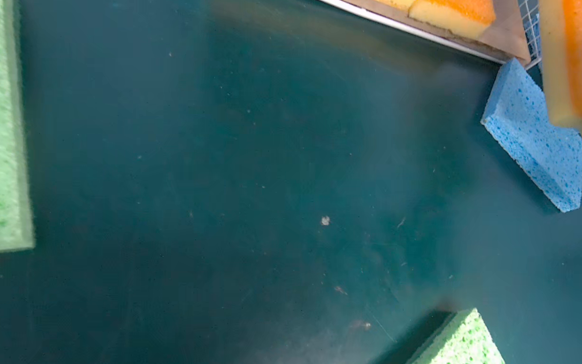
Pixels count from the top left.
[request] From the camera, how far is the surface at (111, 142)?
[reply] The depth is 15.6 cm.
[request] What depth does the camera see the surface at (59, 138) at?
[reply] Its depth is about 14.9 cm.
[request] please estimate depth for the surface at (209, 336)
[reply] Roughly 14.2 cm from the viewpoint.
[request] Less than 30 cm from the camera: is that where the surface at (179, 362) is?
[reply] yes
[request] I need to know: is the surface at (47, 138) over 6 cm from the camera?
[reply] yes
